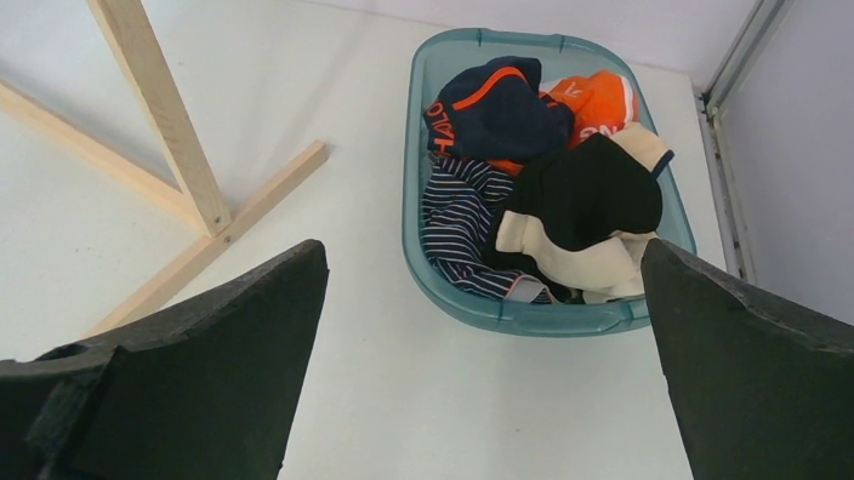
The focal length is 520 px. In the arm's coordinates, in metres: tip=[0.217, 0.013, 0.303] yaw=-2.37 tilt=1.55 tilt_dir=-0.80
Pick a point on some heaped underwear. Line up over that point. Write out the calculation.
Heaped underwear: pixel (542, 184)
Where the gripper would land: (448, 461)
Gap right in the picture ≈ 0.065 m
Gap up in the picture ≈ 0.188 m
Picture right, in the arm's axes = (cos(yaw), sin(yaw)) = (cos(-2.37), sin(-2.37)) = (-0.717, -0.697)
Picture up, in the arm's axes = (-sin(yaw), cos(yaw)) = (0.697, -0.717)
Move = gap right × picture right + gap up × picture up = 0.065 × (-0.717, -0.697) + 0.188 × (0.697, -0.717) = (0.084, -0.180) m
New position = tip + move = (0.217, 0.013) + (0.084, -0.180) = (0.301, -0.167) m
Distance to move = √(0.084² + (-0.180)²) = 0.199 m
Already lined up (within 0.02 m)? 0.199 ≥ 0.02, so no
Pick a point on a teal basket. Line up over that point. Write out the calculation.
Teal basket: pixel (415, 201)
Where the gripper would land: (448, 461)
Gap right in the picture ≈ -0.038 m
Gap up in the picture ≈ 0.183 m
Picture right, in the arm's axes = (cos(yaw), sin(yaw)) = (cos(-2.37), sin(-2.37)) = (-0.717, -0.697)
Picture up, in the arm's axes = (-sin(yaw), cos(yaw)) = (0.697, -0.717)
Move = gap right × picture right + gap up × picture up = -0.038 × (-0.717, -0.697) + 0.183 × (0.697, -0.717) = (0.155, -0.105) m
New position = tip + move = (0.217, 0.013) + (0.155, -0.105) = (0.372, -0.092) m
Distance to move = √(0.155² + (-0.105)²) = 0.187 m
Already lined up (within 0.02 m)? 0.187 ≥ 0.02, so no
